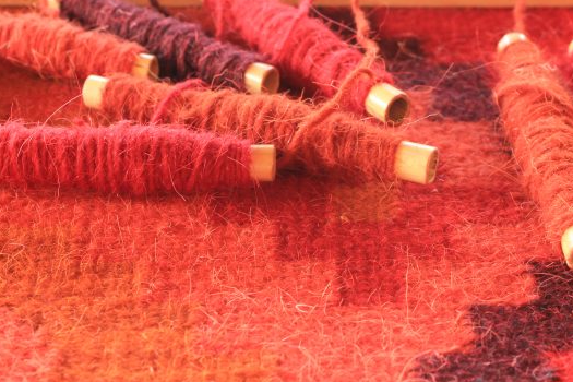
- est. length of the red yarn near x=262, y=123: 4 inches
- the red yarn near x=262, y=123 distance from viewpoint: 24 inches
